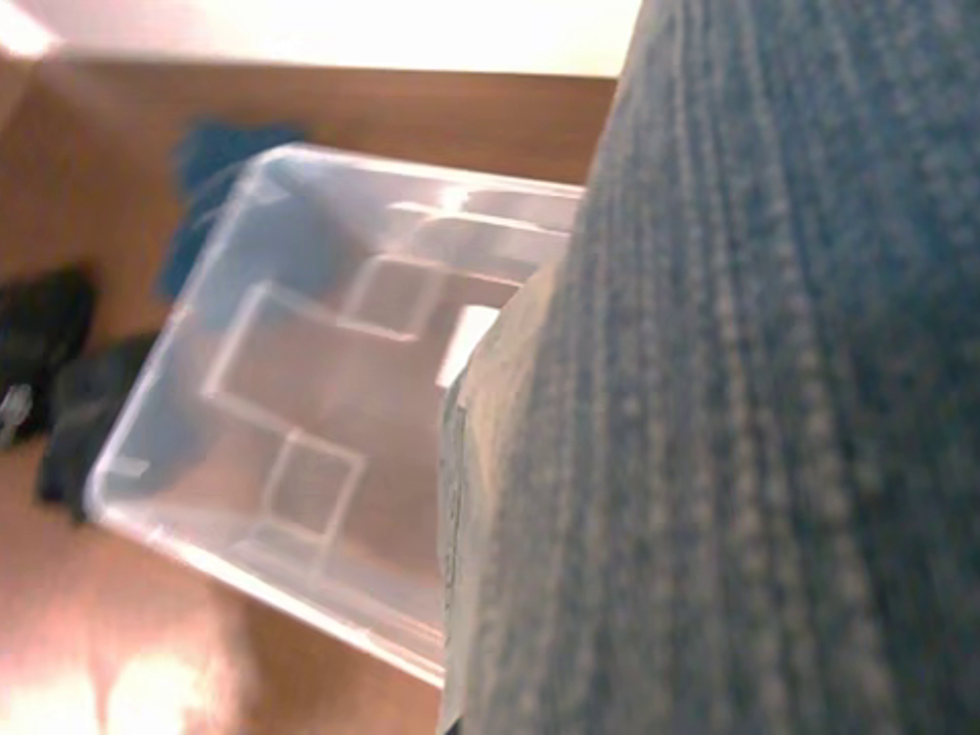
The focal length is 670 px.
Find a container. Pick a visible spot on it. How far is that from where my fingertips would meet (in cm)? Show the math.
Where the fingertips would meet: at (590, 608), depth ≈ 9.5 cm
Container: at (268, 462), depth ≈ 55.6 cm
Ahead = object depth - fingertip depth = 55.6 - 9.5 = 46.1 cm
Right of the fingertips ≈ -27.3 cm
Down from the fingertips ≈ 4.7 cm
Straight-line distance = √(ahead² + right² + down²) = √(46.1² + (-27.3)² + 4.7²) = 53.8 cm
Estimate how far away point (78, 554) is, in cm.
58.8
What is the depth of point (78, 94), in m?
0.856
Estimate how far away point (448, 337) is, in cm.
54.2
